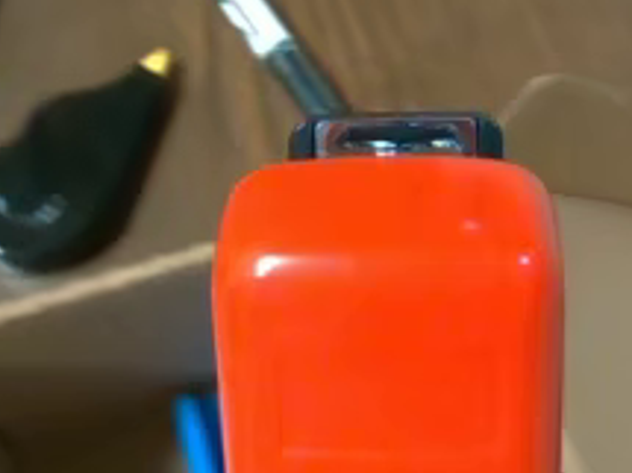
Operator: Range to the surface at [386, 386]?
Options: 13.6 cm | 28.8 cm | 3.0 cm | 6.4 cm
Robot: 6.4 cm
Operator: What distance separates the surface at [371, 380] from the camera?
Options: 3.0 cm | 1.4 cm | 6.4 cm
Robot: 6.4 cm
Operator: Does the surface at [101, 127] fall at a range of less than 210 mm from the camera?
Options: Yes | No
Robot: No
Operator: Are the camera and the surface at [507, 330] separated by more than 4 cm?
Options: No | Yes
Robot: Yes
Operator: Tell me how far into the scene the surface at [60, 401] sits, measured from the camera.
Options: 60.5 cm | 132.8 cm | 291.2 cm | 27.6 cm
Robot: 27.6 cm
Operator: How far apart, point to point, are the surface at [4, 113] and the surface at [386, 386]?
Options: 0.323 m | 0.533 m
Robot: 0.323 m
